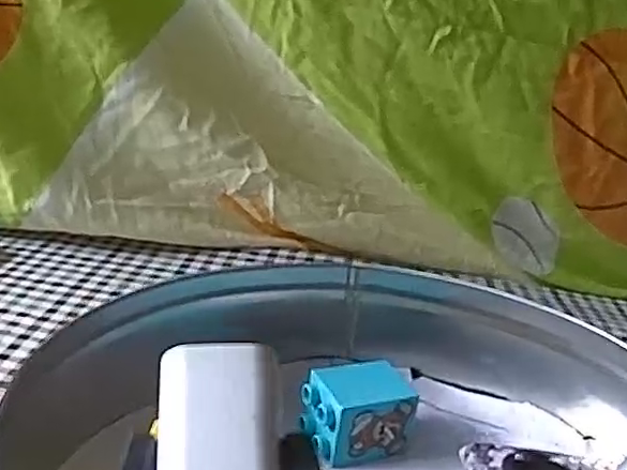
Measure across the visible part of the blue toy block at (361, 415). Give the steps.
True size ≈ 4.4 cm
Edge pixels: (352, 362), (369, 462)
Size in the image = sqrt((369 - 352)^2 + (462 - 362)^2) = 101 px
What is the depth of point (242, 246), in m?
0.493
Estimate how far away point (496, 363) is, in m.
0.301
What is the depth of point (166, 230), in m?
0.485
